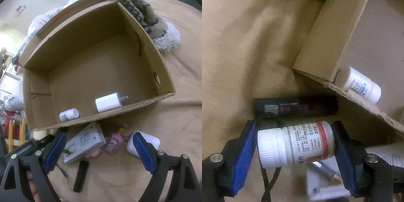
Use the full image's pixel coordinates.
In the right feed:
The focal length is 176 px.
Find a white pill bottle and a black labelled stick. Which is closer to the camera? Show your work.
White pill bottle: at (295, 146), depth ~ 9.3 cm
Black labelled stick: at (295, 106), depth ~ 15.3 cm
Depths: 9.3 < 15.3
Closer to the camera: white pill bottle
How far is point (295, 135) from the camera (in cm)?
9.6
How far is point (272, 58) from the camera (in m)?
0.16
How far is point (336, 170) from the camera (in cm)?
14.0
